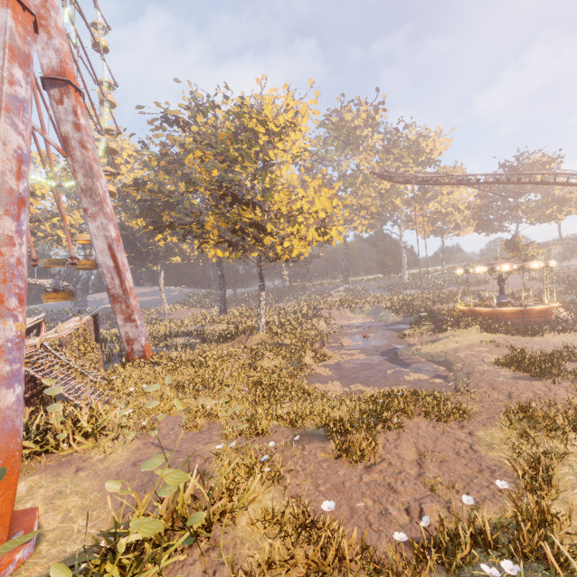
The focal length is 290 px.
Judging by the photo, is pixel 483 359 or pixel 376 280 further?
pixel 376 280

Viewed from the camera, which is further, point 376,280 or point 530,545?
point 376,280

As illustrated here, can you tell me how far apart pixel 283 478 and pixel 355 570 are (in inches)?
104

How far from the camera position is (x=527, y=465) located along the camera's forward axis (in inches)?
237

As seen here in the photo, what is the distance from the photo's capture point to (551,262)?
2422cm

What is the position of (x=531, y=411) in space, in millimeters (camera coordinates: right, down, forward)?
(6870, 3463, 8189)

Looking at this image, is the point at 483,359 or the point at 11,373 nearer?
the point at 11,373

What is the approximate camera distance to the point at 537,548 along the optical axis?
4365mm

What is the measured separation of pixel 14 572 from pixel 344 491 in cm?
635

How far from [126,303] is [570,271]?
195 ft

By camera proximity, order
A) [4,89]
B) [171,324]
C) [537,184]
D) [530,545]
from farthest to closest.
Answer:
[171,324] > [537,184] > [4,89] > [530,545]

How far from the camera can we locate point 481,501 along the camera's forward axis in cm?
543

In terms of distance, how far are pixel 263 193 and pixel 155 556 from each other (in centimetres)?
1687

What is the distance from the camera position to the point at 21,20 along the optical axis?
998 centimetres

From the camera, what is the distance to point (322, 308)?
3994cm

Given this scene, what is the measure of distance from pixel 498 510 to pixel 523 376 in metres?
9.26

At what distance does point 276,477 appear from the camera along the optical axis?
21.5ft

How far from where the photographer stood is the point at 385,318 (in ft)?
116

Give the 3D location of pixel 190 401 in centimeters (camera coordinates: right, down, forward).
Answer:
(-431, 494, 1271)

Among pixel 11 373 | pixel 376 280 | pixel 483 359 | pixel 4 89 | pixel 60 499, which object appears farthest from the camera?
pixel 376 280

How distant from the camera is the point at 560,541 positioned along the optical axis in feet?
14.7

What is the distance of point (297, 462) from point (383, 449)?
2.34 metres

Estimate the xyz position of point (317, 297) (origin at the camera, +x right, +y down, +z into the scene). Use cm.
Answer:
(600, 172, 5909)
